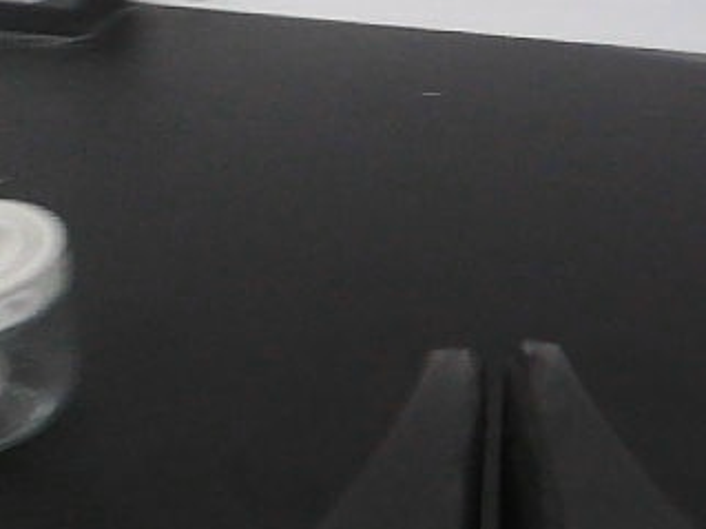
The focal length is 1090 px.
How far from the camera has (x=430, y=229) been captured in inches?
23.85

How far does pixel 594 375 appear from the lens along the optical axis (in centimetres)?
49.5

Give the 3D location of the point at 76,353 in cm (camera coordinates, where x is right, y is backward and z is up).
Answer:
(-12.4, -52.0, -3.9)

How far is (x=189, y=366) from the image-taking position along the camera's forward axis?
0.509 metres

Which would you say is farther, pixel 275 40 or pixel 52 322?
pixel 275 40

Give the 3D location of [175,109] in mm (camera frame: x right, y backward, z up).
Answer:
(-118, -740, 105)

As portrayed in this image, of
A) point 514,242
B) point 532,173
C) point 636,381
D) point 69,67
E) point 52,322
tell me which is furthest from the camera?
point 69,67

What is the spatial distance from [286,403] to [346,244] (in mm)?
134

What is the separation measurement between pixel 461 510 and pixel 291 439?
385mm

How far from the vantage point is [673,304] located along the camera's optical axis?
542mm

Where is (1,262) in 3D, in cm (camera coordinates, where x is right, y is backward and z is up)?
(-13.2, -43.4, 0.2)

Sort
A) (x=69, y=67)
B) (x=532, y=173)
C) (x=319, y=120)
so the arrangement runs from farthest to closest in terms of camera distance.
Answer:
(x=69, y=67)
(x=319, y=120)
(x=532, y=173)

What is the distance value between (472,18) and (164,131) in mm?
285

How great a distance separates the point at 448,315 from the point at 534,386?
0.430m

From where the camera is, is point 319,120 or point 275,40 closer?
point 319,120

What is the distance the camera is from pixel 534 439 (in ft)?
0.314

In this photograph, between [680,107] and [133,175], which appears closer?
[133,175]

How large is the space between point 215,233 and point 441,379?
19.81 inches

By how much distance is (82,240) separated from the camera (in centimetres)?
60.6

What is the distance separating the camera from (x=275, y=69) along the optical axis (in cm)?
79.8

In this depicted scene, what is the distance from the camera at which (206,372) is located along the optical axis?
50.4 cm

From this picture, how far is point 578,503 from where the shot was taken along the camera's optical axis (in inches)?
3.33

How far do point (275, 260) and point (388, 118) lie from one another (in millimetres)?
184
